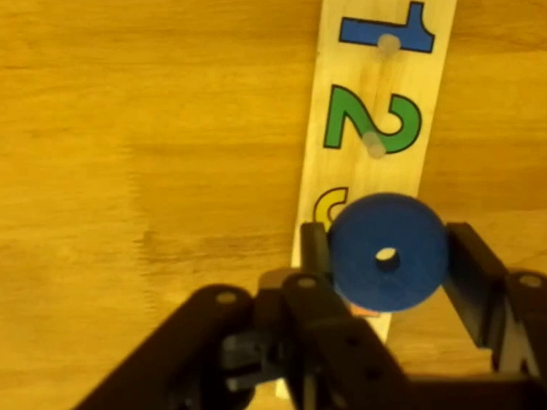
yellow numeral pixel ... (322, 209)
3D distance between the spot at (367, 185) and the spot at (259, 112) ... 0.06 m.
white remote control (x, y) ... Not in this picture.
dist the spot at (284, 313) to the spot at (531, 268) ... 0.20 m.
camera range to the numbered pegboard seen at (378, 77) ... 0.23 m.
